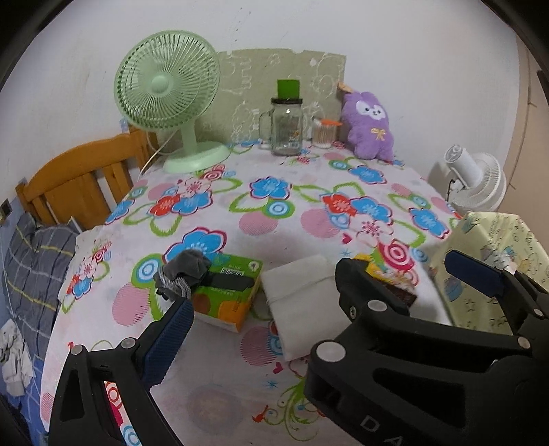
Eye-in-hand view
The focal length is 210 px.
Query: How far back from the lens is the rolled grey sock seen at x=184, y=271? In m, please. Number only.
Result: 0.177
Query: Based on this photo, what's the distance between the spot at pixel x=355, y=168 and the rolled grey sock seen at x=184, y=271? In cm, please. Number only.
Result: 40.8
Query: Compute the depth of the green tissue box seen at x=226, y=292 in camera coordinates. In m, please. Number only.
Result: 0.181
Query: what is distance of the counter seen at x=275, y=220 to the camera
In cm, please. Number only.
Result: 29.4
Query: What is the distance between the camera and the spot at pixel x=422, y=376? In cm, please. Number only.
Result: 3.6
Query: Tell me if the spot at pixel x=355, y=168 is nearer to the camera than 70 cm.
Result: Yes.
